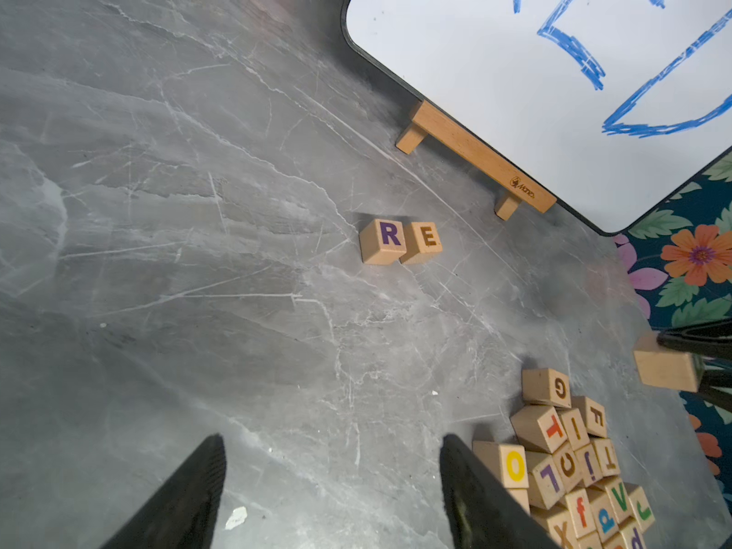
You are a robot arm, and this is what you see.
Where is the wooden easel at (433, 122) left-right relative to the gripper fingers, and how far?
9.7 cm right.
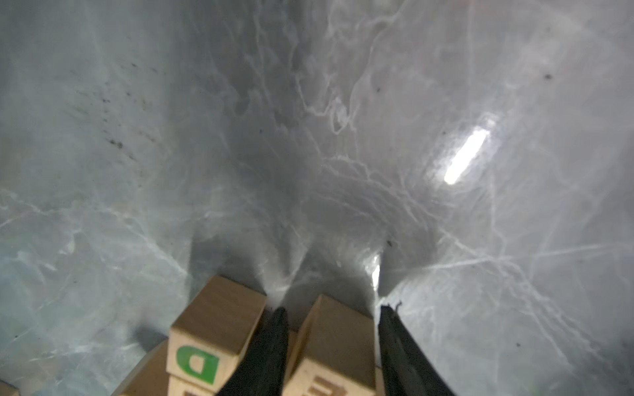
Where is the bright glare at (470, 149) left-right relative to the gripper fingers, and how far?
4.8 cm right.
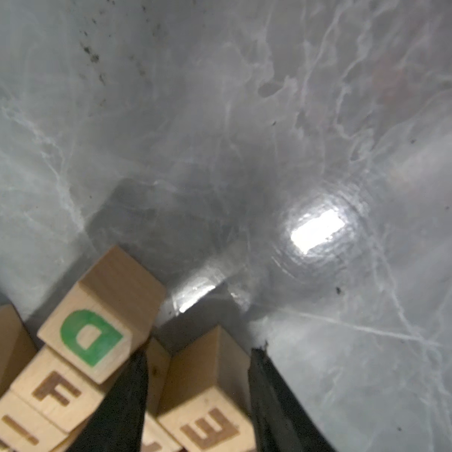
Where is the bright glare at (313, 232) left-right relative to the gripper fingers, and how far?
4.6 cm right.
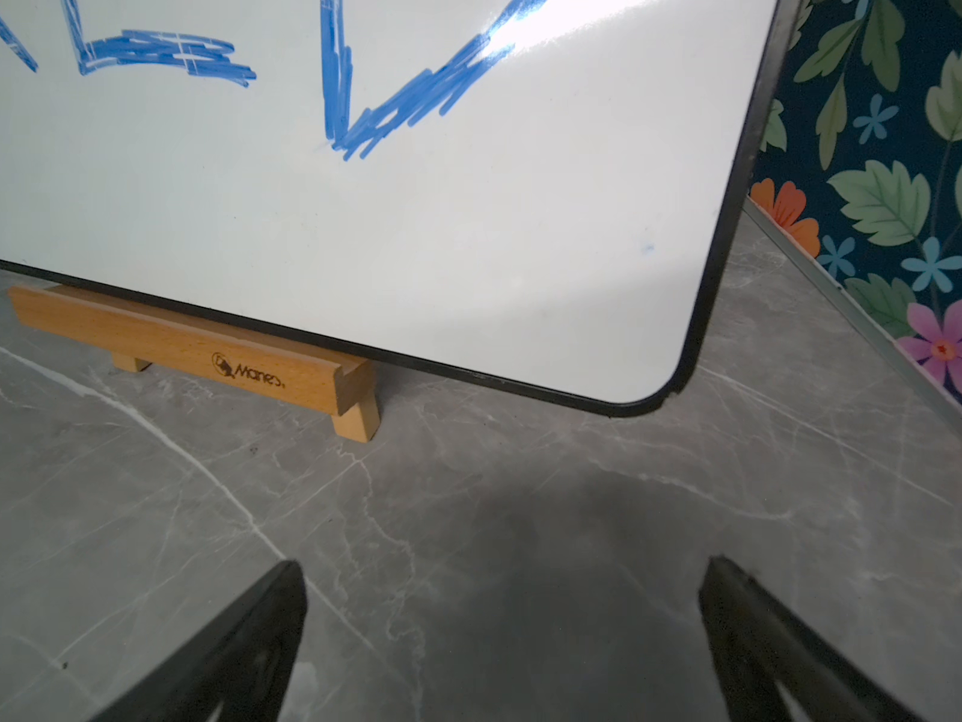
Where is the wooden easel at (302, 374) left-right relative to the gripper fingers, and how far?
7.7 cm left.
